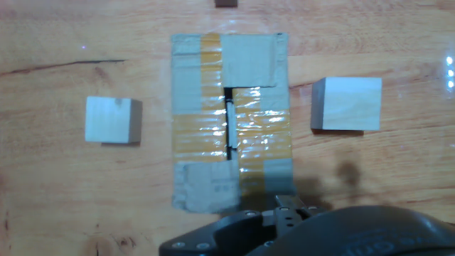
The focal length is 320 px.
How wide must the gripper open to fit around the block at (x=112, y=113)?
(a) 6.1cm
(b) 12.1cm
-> a
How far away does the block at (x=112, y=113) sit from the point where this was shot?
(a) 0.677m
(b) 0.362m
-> b
